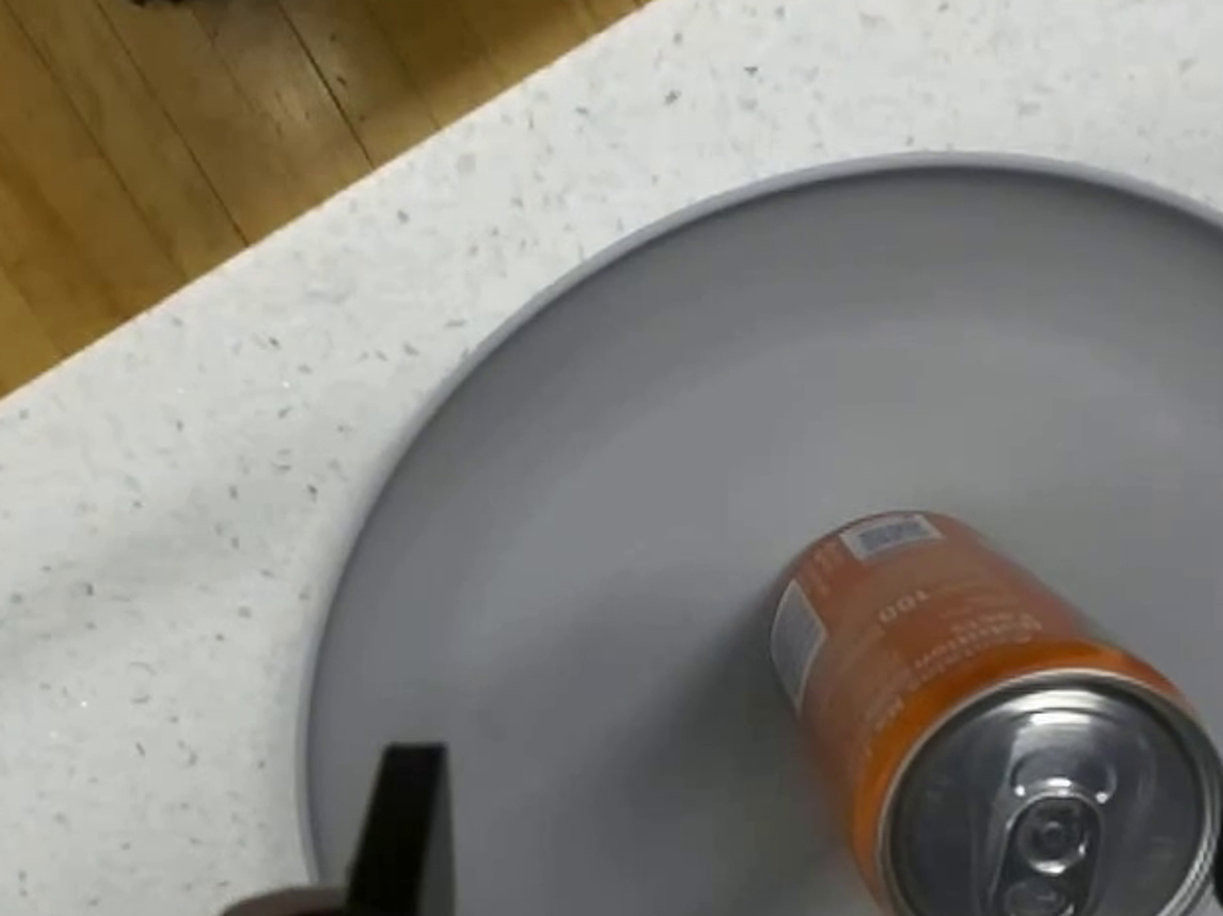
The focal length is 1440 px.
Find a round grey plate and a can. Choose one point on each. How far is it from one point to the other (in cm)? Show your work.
Round grey plate: pixel (988, 339), depth ≈ 29.4 cm
Can: pixel (1013, 747), depth ≈ 20.7 cm
Gap in the image plane ≈ 8.1 cm
Depth gap = 29.4 - 20.7 = 8.7 cm
Total distance = √(gap in the image plane² + depth gap²) = √(8.1² + 8.7²) = 11.9 cm
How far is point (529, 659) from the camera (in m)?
0.312
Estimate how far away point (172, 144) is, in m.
1.083
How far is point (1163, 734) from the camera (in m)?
0.206
